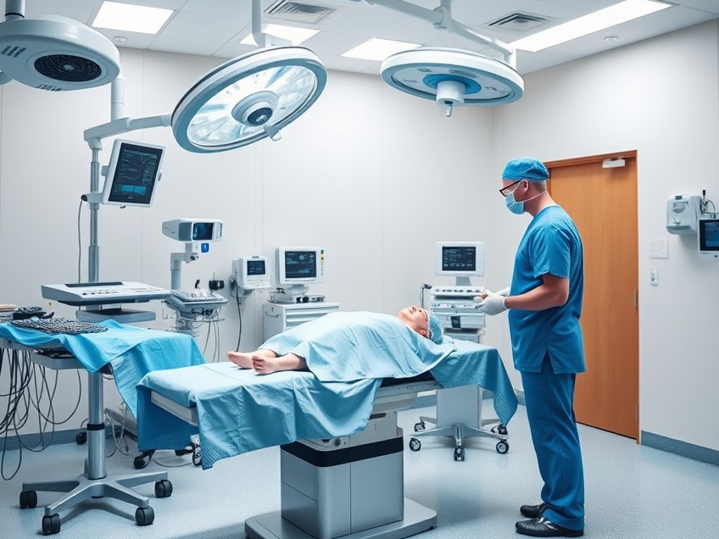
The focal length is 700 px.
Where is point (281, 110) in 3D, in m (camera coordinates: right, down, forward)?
(-0.29, -0.60, 2.61)

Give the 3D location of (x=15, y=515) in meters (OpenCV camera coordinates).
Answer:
(-1.60, 1.14, 3.28)

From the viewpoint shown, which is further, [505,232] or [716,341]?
[505,232]

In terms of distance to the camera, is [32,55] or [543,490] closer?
[32,55]

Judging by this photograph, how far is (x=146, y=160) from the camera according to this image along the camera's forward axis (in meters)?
3.64

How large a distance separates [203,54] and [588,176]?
289cm

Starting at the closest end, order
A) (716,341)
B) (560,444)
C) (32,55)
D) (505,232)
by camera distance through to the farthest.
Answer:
(32,55)
(560,444)
(716,341)
(505,232)

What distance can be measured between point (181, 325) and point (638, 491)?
8.75 ft

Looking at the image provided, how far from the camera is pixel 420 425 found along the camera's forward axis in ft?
15.3

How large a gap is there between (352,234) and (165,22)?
2.06 metres

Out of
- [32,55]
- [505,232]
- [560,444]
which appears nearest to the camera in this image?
[32,55]

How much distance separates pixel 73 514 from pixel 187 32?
2.85 metres

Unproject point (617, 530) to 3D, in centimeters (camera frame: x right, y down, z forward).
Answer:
(113, 115, 315)

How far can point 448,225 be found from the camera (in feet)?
19.0

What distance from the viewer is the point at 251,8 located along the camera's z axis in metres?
3.92

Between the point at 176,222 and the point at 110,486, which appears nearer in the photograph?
the point at 110,486

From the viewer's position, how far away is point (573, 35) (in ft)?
15.0

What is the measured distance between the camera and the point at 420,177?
5668 mm

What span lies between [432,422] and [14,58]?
350cm

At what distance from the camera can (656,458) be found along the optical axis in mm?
4350

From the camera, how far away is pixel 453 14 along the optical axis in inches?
161

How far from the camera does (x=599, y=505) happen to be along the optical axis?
347 cm

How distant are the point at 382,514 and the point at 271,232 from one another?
2.55 meters
